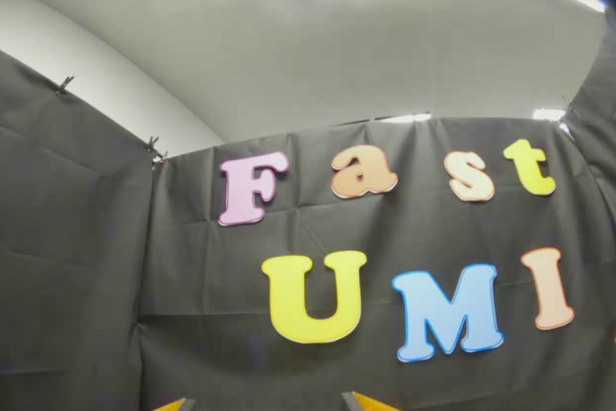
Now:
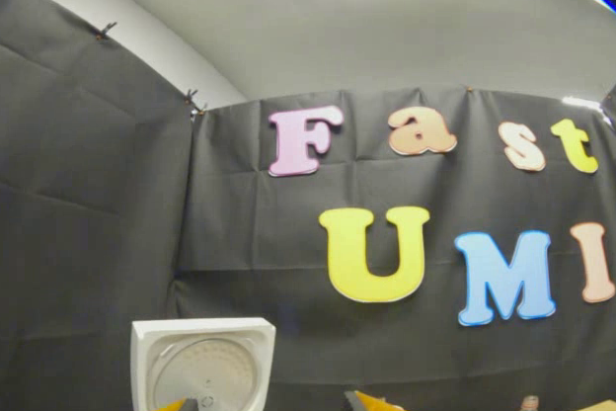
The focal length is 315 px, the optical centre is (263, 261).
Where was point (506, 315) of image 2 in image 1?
[449, 350]
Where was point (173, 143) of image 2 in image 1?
[134, 194]
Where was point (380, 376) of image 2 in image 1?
[325, 409]
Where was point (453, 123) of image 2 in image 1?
[396, 159]
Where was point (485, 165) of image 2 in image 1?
[427, 201]
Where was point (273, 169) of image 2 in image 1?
[223, 219]
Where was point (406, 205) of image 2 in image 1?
[343, 249]
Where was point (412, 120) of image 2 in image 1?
[354, 160]
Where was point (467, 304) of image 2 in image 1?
[406, 342]
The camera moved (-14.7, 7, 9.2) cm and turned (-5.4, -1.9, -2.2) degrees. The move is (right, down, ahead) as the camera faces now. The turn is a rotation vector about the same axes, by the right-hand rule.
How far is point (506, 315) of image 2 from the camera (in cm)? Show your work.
Same point in image 1: (449, 350)
Lens distortion: too large to triangulate
Depth ≈ 73.4 cm
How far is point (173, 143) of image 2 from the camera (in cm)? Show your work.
Same point in image 1: (134, 194)
Lens distortion: too large to triangulate
Depth ≈ 120.0 cm
